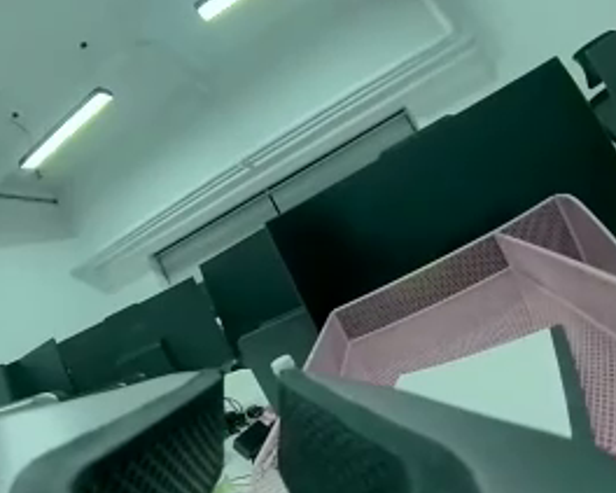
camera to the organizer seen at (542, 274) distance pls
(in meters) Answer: 0.30 metres
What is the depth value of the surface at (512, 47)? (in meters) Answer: 2.55 metres
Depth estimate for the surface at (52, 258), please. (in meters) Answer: 3.42 metres
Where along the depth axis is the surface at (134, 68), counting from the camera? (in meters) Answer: 2.68 metres
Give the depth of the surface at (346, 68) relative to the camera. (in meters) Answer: 3.04 metres
